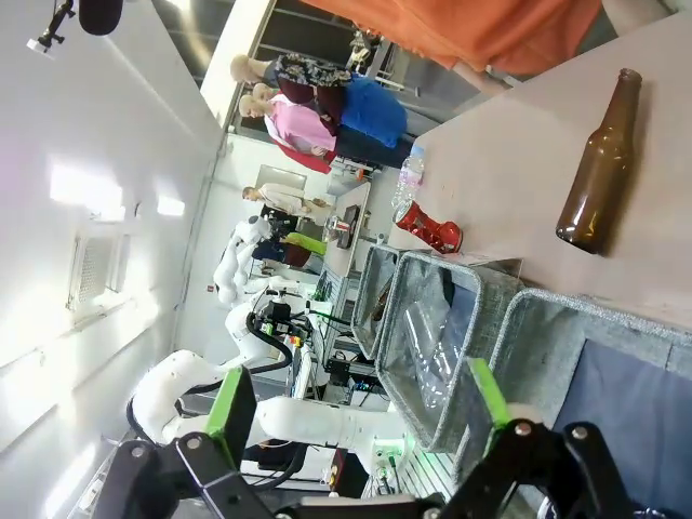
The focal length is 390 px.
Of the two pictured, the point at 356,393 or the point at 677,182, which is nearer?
the point at 677,182

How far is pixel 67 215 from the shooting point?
6.896 feet

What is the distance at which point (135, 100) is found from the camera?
2632 millimetres

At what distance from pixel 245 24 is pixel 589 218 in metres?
5.60

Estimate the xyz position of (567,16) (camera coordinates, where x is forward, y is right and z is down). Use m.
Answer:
(0.413, 0.312, -0.355)

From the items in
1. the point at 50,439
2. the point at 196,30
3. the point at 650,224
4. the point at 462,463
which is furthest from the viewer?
the point at 196,30

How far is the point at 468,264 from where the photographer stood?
474mm

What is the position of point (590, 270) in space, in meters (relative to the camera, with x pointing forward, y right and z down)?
(0.357, 0.255, 0.004)

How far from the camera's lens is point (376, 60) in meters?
3.51

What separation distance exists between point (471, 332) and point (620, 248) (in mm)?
178

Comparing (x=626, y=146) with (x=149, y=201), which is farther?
(x=149, y=201)

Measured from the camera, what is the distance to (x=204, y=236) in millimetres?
5448

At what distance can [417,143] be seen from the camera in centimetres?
105.7

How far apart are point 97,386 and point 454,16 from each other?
3.71 meters

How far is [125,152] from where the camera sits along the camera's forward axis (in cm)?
275.7

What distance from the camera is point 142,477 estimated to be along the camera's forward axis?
0.08m

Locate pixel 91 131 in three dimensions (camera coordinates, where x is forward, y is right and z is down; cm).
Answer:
(213.6, -172.1, -91.0)

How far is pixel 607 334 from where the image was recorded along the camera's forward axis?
0.29 metres

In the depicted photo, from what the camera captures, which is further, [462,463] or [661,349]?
[462,463]

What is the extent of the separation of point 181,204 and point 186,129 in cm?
98.5

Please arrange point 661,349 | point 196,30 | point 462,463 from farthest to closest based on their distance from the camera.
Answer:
1. point 196,30
2. point 462,463
3. point 661,349

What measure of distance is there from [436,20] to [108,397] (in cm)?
397.9

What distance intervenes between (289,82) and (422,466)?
198.5cm
